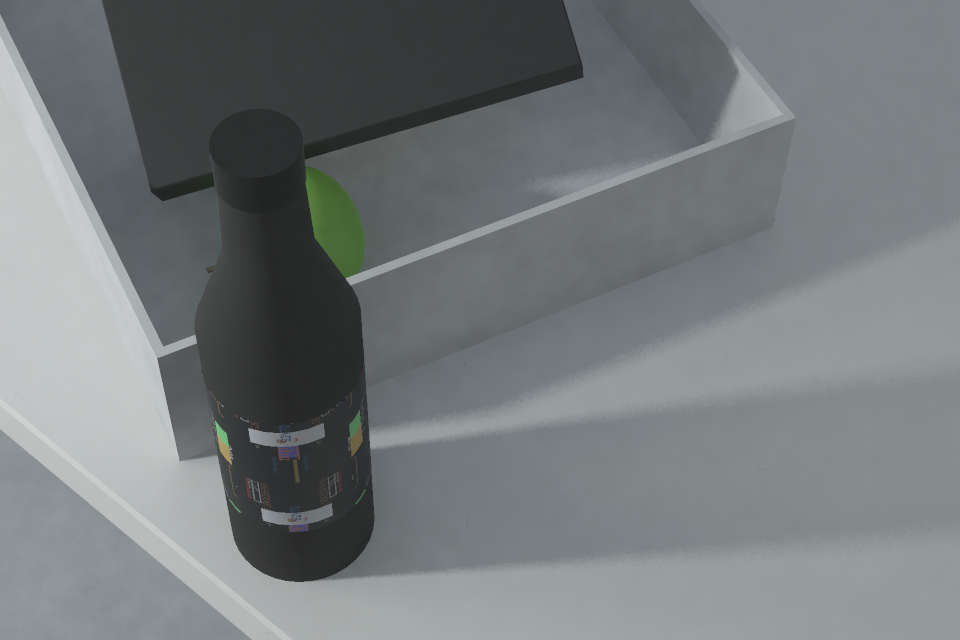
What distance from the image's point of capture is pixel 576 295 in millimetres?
830

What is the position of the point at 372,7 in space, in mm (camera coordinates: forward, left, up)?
(802, 47, 138)

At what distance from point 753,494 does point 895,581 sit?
0.069 m

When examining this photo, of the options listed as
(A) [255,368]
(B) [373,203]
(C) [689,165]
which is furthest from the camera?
(B) [373,203]

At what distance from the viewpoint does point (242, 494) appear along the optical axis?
0.705m

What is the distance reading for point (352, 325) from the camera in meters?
0.647

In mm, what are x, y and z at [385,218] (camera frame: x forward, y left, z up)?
(862, 45, 48)

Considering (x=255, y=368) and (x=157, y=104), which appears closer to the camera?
(x=255, y=368)

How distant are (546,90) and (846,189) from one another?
15.7 centimetres

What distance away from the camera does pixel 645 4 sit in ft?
2.940

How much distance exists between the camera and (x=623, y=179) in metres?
0.783

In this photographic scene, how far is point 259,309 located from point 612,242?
0.236 meters

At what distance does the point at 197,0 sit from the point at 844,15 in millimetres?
349

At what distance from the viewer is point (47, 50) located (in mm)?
928

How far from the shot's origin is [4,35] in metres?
0.832

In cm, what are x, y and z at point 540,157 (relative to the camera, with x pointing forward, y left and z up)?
(88.7, -2.9, 7.9)

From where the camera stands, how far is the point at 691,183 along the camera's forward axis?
0.806 metres

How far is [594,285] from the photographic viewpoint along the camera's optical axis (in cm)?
83.1

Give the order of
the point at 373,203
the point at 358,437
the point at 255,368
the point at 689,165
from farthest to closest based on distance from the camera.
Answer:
the point at 373,203
the point at 689,165
the point at 358,437
the point at 255,368

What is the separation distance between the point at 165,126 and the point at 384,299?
130mm

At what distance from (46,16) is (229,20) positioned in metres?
0.180

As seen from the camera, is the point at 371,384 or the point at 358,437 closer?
the point at 358,437
